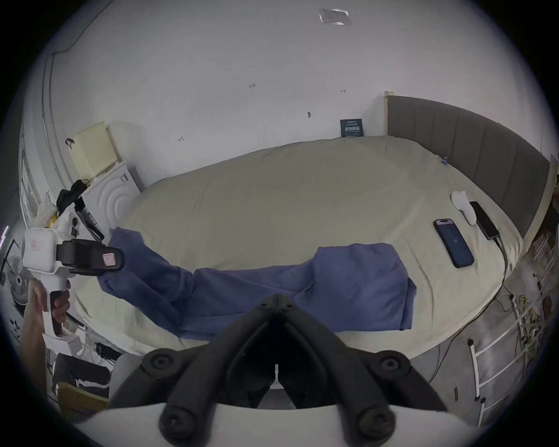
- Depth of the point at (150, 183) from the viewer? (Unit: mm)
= 1257
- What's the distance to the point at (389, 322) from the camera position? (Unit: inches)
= 7
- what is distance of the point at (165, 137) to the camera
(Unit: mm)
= 1007
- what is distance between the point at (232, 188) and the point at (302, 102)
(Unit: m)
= 0.80
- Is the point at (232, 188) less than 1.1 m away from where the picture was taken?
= yep
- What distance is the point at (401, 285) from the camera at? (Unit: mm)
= 191
